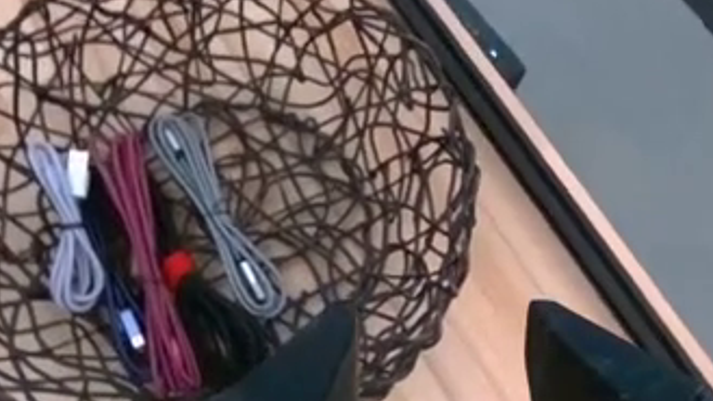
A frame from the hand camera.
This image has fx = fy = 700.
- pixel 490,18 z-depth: 162.0 cm
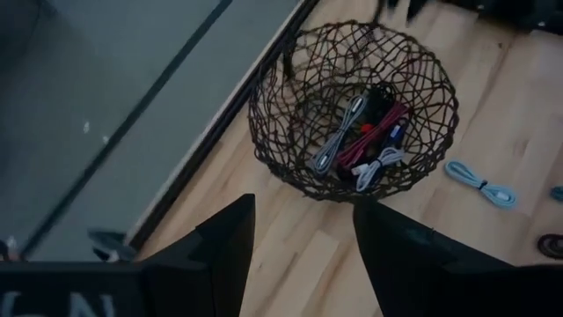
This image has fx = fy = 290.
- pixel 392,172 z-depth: 48.1 cm
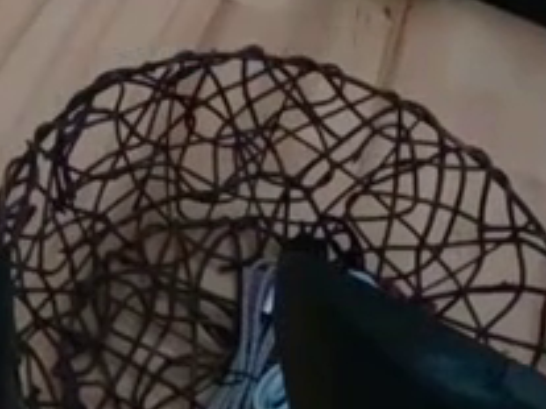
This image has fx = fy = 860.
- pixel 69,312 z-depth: 48.9 cm
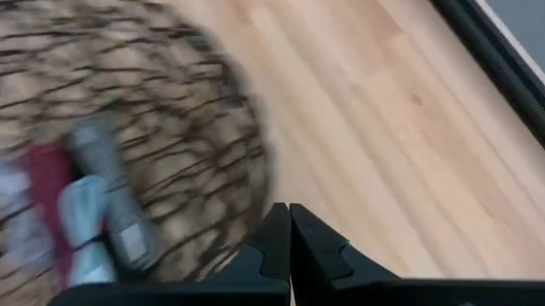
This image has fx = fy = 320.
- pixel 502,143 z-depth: 29.8 cm
